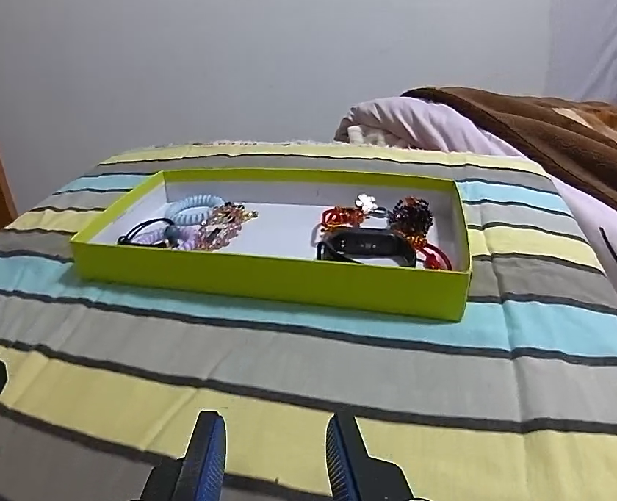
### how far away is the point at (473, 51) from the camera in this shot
I'd estimate 1.541m.

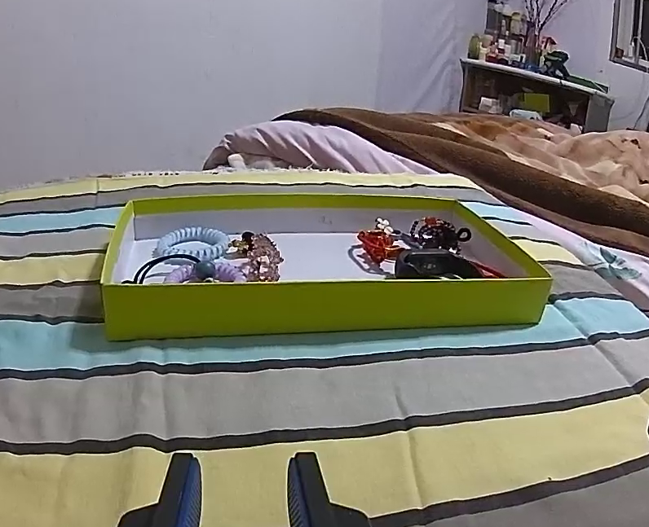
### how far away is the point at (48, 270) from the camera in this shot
I'd estimate 0.323m.

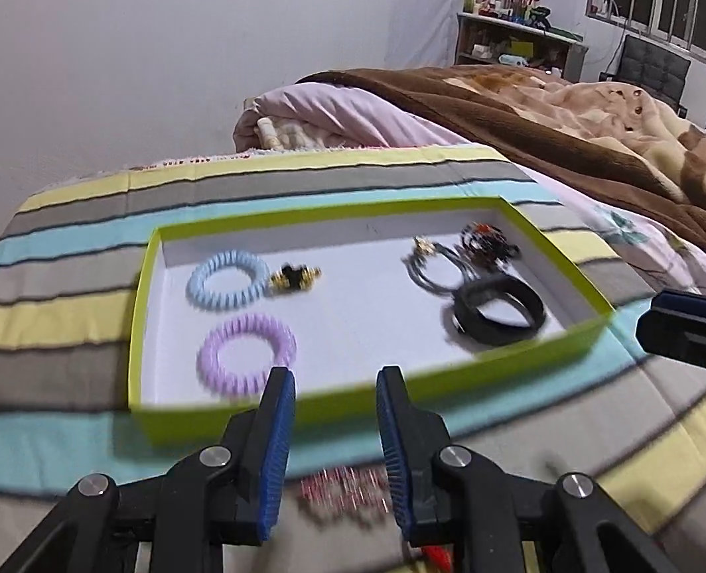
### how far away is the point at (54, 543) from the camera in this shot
I'd estimate 0.048m.

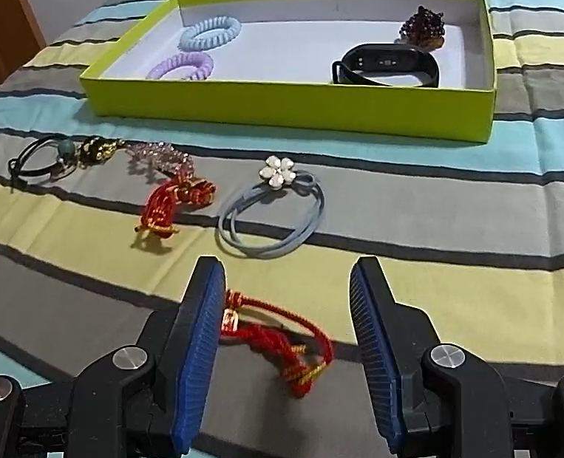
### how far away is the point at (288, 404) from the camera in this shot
I'd estimate 0.162m.

